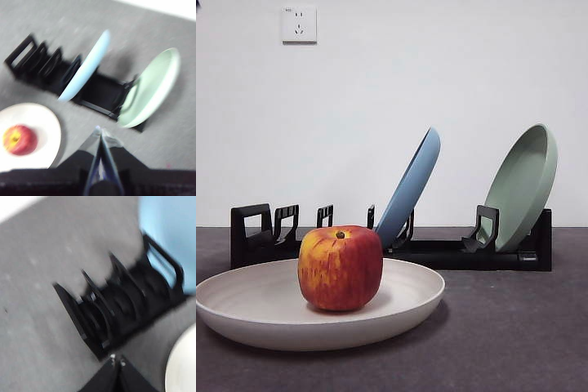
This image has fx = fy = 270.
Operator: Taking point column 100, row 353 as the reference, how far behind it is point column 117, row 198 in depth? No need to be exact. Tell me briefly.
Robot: Measured from the camera, point column 117, row 198 sits behind point column 100, row 353 by 9 in.
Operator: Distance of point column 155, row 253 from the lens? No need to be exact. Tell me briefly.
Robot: Point column 155, row 253 has a depth from the camera of 19 in.
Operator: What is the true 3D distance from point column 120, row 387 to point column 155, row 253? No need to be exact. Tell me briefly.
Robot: The 3D distance between point column 120, row 387 and point column 155, row 253 comes to 16 in.
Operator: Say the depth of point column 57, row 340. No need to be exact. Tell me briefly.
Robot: In this image, the depth of point column 57, row 340 is roughly 19 in.
